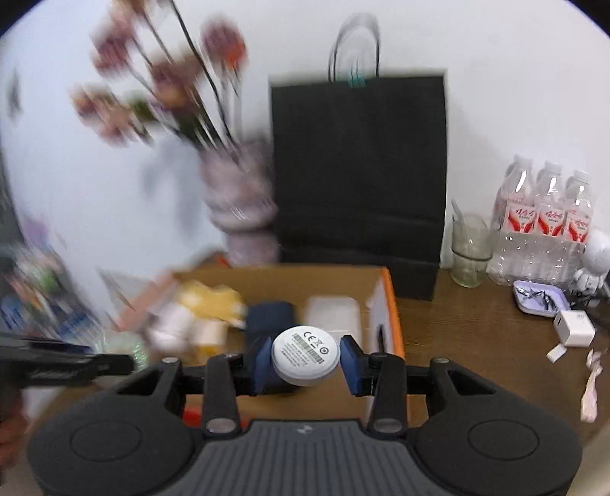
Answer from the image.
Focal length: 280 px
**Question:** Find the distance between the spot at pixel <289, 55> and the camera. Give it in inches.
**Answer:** Roughly 14.9 inches.

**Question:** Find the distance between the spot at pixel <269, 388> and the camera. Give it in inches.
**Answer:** Roughly 10.8 inches.

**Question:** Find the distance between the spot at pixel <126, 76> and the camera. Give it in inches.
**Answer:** Roughly 19.4 inches.

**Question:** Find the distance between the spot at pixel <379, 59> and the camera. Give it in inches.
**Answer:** Roughly 13.5 inches.

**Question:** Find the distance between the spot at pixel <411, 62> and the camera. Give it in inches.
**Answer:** Roughly 12.9 inches.

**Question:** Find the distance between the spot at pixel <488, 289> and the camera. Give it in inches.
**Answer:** Roughly 16.2 inches.

